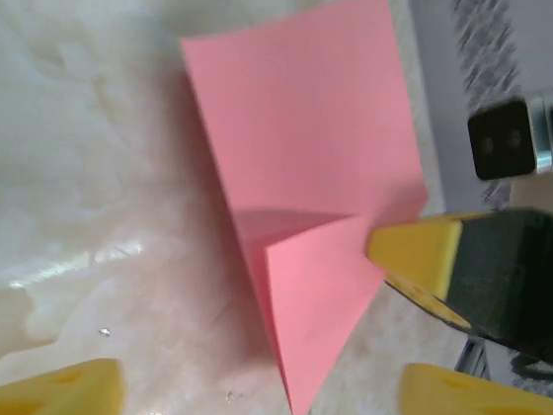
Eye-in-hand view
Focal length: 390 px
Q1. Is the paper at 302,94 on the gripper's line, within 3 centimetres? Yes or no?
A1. no

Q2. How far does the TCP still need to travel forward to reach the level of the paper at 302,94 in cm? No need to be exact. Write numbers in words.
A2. eleven centimetres

